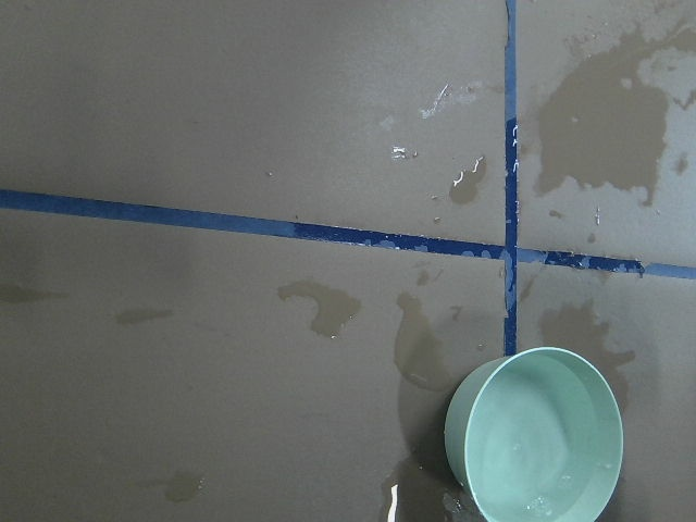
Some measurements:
Input: Checking: how far is the spot at pixel (517, 462) from my camera right now? Answer in a sentence.
Output: It's about 342 mm away.
Input: What distance separates the spot at pixel (59, 191) from the camera? Answer in a sentence.
Output: It's roughly 274 mm from the lens.
Input: What distance separates the spot at pixel (148, 201) from the spot at pixel (246, 176)? Tell me briefly.
Output: Looks like 58 mm.
Input: What is the distance between the spot at pixel (337, 212) and the spot at pixel (280, 451), measured point to point? Tell me briefly.
Output: Roughly 151 mm in a straight line.
Input: how far away is the spot at pixel (148, 201) from the camera in this shot
Tell me briefly.
Output: Approximately 288 mm.
Input: Camera distance of the spot at pixel (246, 176)? Answer in a sentence.
Output: It's about 308 mm away.
Input: Distance from the spot at pixel (638, 47) to the spot at pixel (59, 191)? Tell me briefly.
Output: 456 mm
